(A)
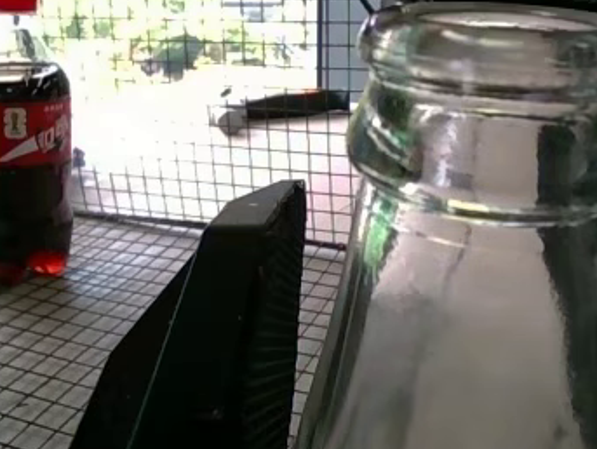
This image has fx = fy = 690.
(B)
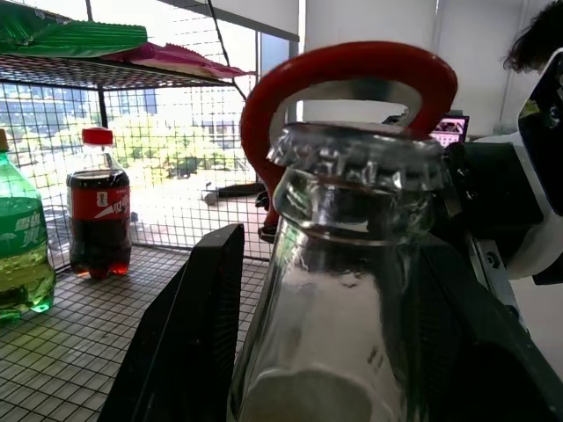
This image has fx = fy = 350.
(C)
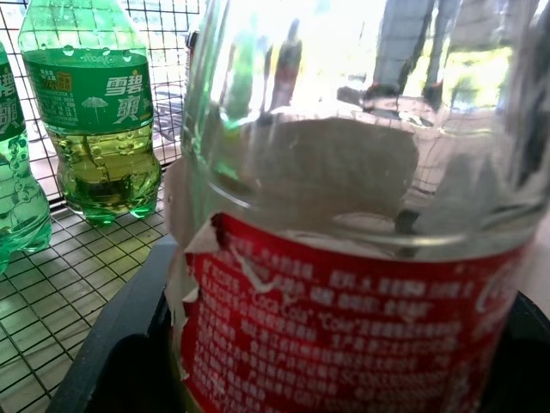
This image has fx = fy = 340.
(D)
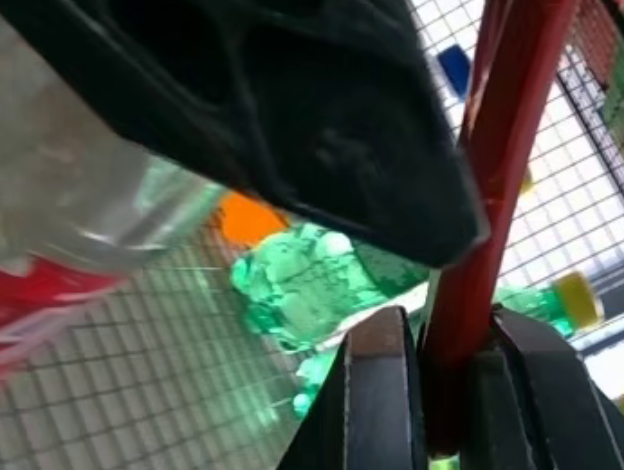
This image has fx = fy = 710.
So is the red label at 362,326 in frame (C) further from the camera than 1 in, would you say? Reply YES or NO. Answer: YES.
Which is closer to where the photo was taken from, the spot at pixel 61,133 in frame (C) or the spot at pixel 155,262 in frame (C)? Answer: The spot at pixel 155,262 in frame (C).
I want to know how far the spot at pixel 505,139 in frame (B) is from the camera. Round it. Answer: 6 in.
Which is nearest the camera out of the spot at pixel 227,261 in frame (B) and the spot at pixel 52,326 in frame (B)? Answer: The spot at pixel 227,261 in frame (B).
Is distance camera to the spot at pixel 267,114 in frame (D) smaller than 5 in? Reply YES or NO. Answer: YES.
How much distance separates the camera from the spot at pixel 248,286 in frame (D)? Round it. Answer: 15 in.
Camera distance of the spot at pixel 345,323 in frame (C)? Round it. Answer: 2 in.
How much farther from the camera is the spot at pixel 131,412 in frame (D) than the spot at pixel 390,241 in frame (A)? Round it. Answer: 7 in.
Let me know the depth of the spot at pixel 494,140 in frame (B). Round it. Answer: 6 in.
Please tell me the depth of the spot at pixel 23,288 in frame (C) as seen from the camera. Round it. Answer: 7 in.
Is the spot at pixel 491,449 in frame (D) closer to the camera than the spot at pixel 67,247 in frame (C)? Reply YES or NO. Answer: YES.
